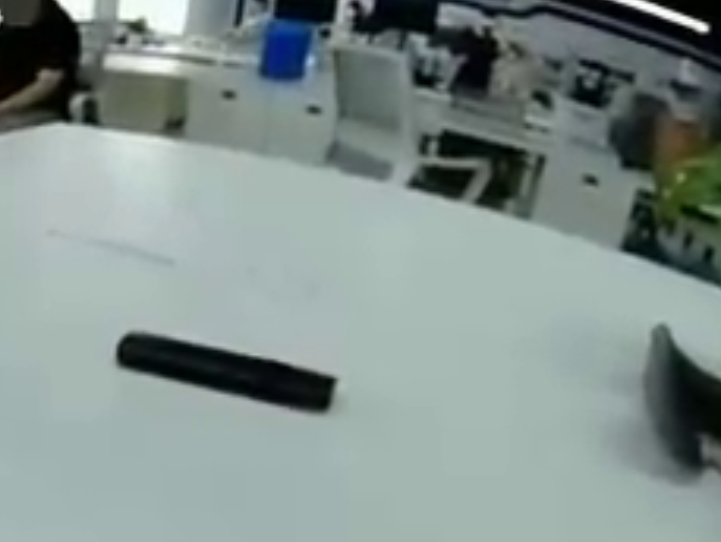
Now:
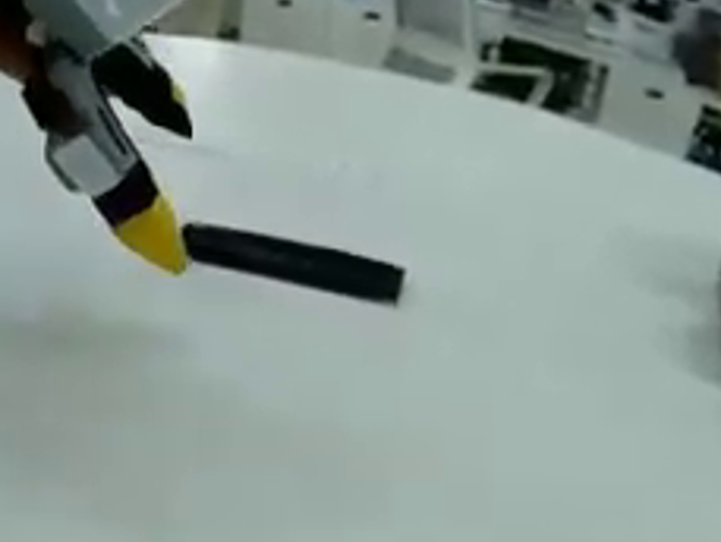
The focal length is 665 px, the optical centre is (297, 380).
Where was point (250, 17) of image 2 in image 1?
[195, 110]
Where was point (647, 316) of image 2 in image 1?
[574, 412]
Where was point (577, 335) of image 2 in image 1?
[505, 435]
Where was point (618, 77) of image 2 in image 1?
[555, 165]
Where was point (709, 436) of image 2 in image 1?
[634, 525]
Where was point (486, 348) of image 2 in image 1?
[415, 452]
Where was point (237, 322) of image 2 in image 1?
[177, 431]
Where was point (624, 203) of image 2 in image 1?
[555, 298]
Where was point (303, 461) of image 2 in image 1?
out of view
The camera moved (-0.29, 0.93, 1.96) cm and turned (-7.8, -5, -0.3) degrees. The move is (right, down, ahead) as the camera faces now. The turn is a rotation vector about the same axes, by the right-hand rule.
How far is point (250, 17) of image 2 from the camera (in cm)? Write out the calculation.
Match in image 1: (195, 110)
Lens distortion: too large to triangulate
Estimated depth ≈ 267.5 cm
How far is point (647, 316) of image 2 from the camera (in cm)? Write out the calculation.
Match in image 1: (574, 412)
Lens distortion: too large to triangulate
Estimated depth ≈ 45.2 cm
